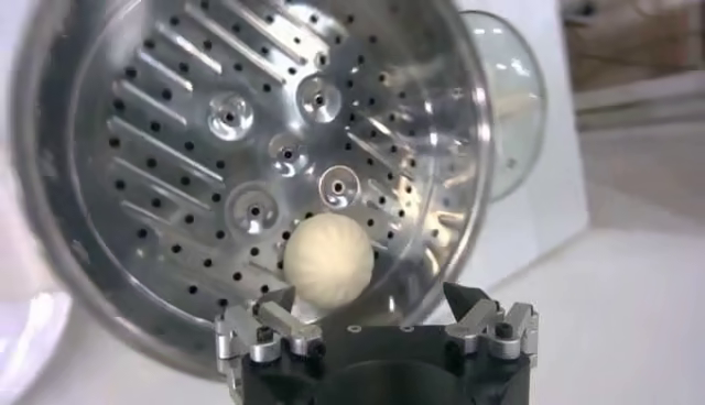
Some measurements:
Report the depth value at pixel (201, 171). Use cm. approximately 26 cm
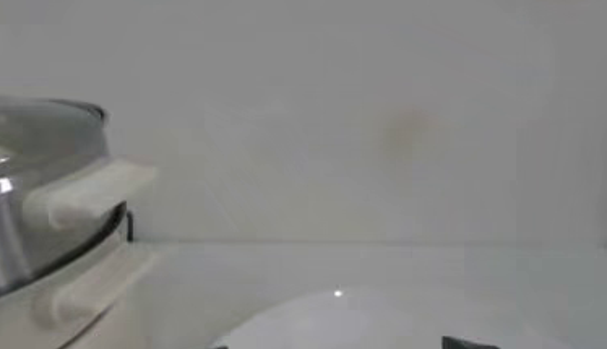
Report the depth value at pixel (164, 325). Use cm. approximately 52 cm
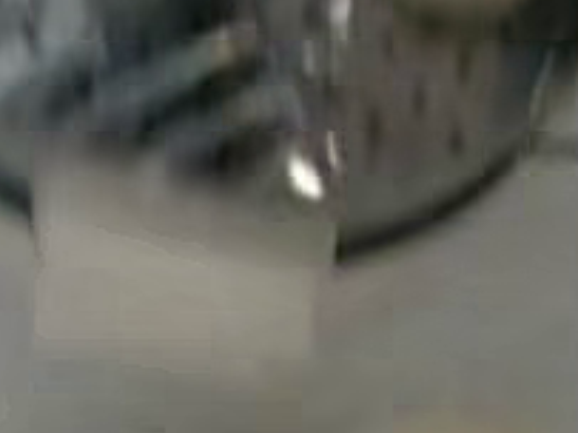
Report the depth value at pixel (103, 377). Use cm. approximately 45 cm
